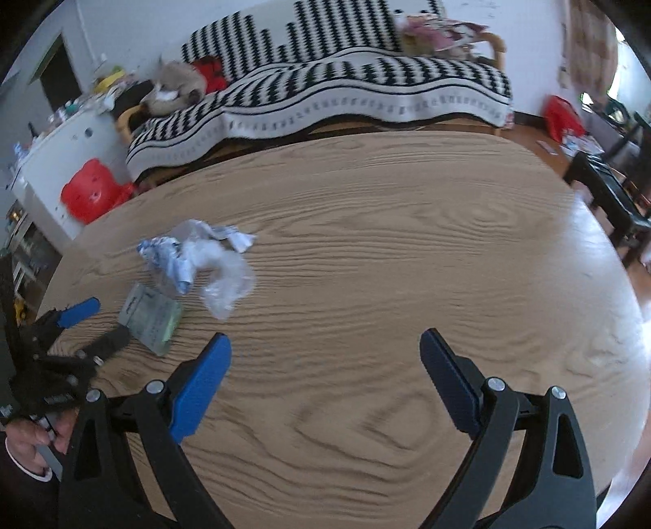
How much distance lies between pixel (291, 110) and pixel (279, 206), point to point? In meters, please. 0.62 meters
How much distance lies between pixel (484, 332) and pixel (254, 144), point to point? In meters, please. 0.88 meters
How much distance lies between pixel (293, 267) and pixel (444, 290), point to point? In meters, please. 0.13 meters
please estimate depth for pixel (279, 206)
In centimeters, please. 28 centimeters
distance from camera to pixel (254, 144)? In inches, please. 31 inches
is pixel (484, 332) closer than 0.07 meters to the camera No
